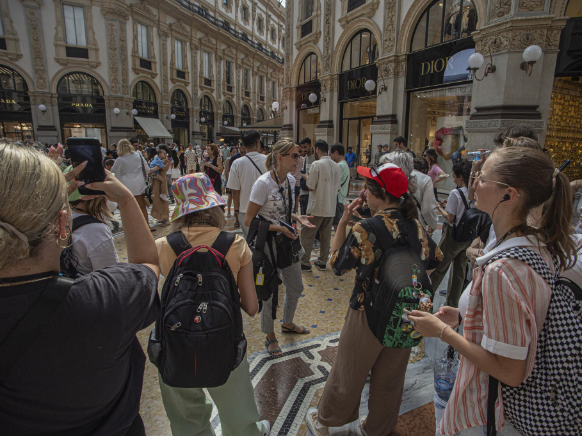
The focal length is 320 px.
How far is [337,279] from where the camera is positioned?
462 centimetres

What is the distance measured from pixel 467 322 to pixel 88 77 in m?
27.9

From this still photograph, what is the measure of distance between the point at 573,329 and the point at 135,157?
6484mm

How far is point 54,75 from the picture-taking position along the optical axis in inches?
862

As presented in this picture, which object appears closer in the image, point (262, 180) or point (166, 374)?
point (166, 374)

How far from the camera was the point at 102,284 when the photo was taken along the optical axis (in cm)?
97

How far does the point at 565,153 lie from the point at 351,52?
8897 mm

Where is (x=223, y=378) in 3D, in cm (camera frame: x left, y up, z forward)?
(32, -76, 155)

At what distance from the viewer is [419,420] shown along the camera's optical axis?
2.22 m

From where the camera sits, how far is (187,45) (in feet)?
90.7

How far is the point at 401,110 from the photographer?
37.5ft

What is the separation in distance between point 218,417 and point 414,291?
1696 millimetres

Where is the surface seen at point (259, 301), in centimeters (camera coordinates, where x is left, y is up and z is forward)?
(29, -77, 302)

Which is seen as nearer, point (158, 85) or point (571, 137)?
point (571, 137)

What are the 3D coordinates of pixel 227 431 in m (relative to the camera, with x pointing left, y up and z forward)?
(0.36, -1.22, 1.87)

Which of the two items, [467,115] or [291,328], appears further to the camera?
[467,115]

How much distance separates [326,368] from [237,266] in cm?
156

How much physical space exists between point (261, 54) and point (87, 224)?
133ft

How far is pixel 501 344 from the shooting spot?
1068 mm

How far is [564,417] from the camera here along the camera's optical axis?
1.08m

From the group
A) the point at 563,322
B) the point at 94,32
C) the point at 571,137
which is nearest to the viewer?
the point at 563,322

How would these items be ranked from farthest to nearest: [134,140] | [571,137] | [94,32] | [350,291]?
[94,32] → [134,140] → [571,137] → [350,291]

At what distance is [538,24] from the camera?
724 centimetres
